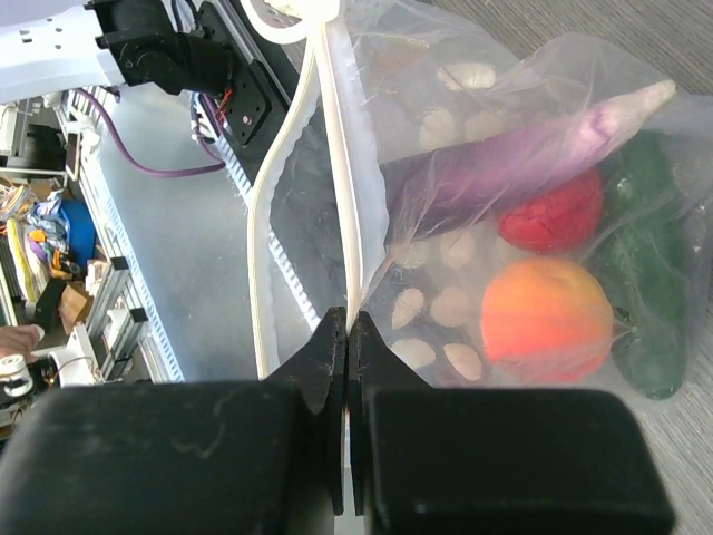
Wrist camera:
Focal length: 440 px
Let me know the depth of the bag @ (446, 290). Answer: 26.1 cm
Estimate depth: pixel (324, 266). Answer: 47.4 cm
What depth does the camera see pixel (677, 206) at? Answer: 26.8 cm
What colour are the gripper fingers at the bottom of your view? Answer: Black
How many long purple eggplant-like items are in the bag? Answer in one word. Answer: One
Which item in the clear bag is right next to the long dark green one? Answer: The round orange fruit is right next to the long dark green item.
